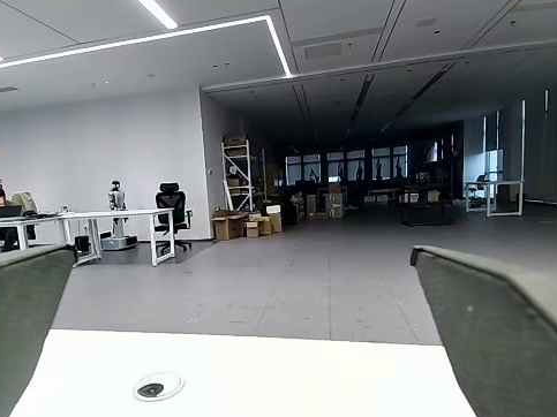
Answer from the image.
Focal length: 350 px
Work out whether the spot at column 202, row 370 or the spot at column 27, row 265 is the more distant one.
The spot at column 202, row 370.
Is the spot at column 458, row 308 more in the foreground than the spot at column 166, row 347?
Yes.
does the spot at column 201, row 414 sit further than 80 cm away from the lens
No.
I'd like the distance from the camera to the spot at column 106, row 365. Answer in cm.
43.8 cm.
Estimate the distance between the camera and the spot at column 20, row 340. Answer in cm.
6.8 cm.
Please determine how far apart the spot at column 106, row 365 and the spot at column 202, row 370 are. Answer in cm.
13.6 cm.
Roughly how far is the spot at column 27, row 265 from the spot at column 458, row 308 in the actual scene in cm?
9.6 cm.
